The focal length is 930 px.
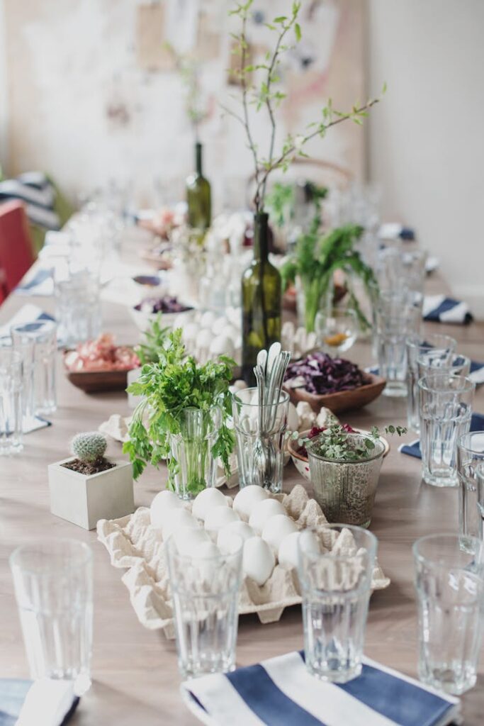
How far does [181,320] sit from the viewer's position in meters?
2.21

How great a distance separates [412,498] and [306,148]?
4028 millimetres

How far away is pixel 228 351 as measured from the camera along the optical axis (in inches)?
78.4

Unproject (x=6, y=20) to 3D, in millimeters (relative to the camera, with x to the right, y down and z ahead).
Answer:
(-1313, -1902, 5195)

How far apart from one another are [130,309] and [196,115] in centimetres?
140

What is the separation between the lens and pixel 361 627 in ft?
3.33

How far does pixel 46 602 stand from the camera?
988 mm

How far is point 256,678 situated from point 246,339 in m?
1.07

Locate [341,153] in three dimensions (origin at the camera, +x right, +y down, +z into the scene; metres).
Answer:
(0.56, -1.18, 5.26)

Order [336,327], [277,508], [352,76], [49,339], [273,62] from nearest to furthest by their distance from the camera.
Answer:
[277,508]
[273,62]
[49,339]
[336,327]
[352,76]

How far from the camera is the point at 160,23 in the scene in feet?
17.0

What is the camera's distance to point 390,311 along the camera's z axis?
2.17 metres

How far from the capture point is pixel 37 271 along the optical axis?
10.3 ft

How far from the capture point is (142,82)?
206 inches

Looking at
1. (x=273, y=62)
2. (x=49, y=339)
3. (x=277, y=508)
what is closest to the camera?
(x=277, y=508)

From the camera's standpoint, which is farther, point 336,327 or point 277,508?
point 336,327

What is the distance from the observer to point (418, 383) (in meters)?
1.59

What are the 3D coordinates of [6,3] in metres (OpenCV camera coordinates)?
(-1.30, -1.99, 5.18)

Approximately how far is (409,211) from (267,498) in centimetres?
434

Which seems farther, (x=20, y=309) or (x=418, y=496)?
(x=20, y=309)

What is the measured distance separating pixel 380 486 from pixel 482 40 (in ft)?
14.0

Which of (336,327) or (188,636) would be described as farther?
(336,327)

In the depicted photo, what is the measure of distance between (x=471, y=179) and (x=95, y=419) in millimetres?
4051
